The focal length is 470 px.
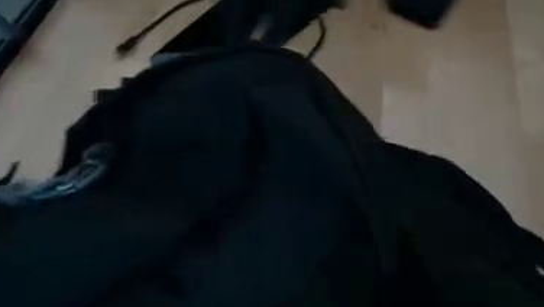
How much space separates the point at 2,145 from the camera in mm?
546

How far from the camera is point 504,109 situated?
41.8 centimetres

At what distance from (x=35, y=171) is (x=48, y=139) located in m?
0.041

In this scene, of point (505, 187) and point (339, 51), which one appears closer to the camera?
point (505, 187)

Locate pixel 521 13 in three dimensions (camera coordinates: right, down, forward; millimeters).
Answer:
(277, -155, 487)

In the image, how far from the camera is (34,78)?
60.7cm

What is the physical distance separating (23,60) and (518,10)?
1.990 ft

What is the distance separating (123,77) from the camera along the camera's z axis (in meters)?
0.570

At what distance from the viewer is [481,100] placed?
0.431 meters

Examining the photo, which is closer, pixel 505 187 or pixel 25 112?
pixel 505 187

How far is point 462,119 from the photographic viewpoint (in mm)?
423

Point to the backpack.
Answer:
(227, 248)

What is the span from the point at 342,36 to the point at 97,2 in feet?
1.201

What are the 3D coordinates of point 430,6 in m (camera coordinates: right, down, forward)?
(0.082, -0.076, 0.232)

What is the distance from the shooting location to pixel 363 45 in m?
0.511

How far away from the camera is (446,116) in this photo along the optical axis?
42.9 centimetres

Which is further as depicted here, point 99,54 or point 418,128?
point 99,54

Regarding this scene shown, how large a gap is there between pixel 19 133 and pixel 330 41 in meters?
0.359
